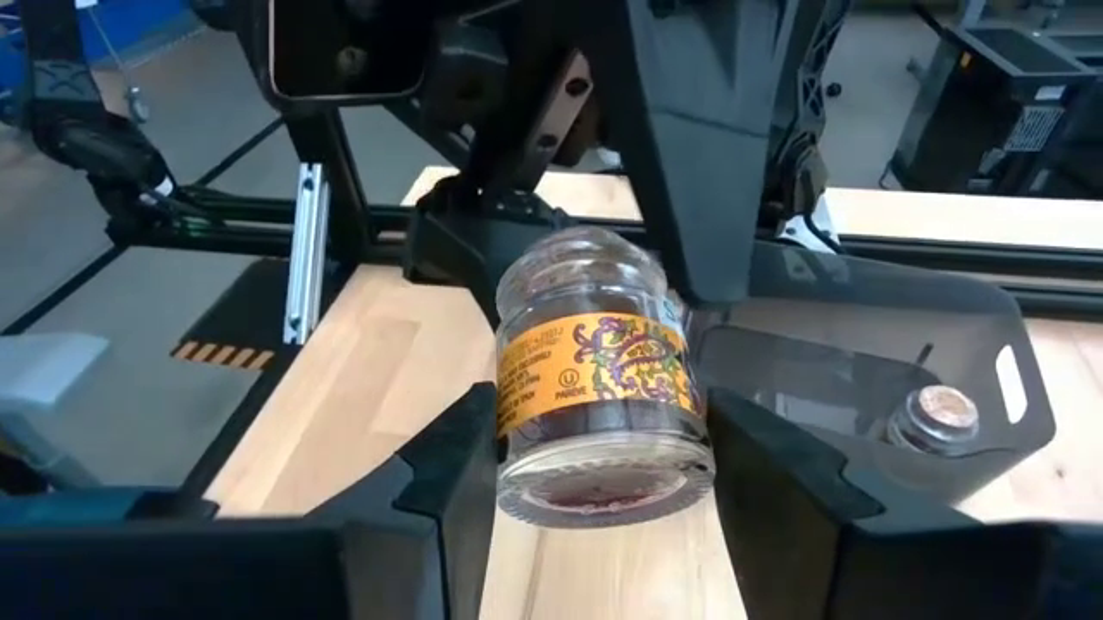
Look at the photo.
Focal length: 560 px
Operator: Quick one: is the jar near <604, 441> under 20 millimetres wide?
Robot: No
Operator: how long the jar near <604, 441> is? Roughly is fine. Say it as you would aloud.
Robot: Sixty-three millimetres
Operator: Tell me the distance between the camera and the jar near <604, 441>. Roughly is fine. Say it as you would aloud.
Robot: Ninety-one millimetres
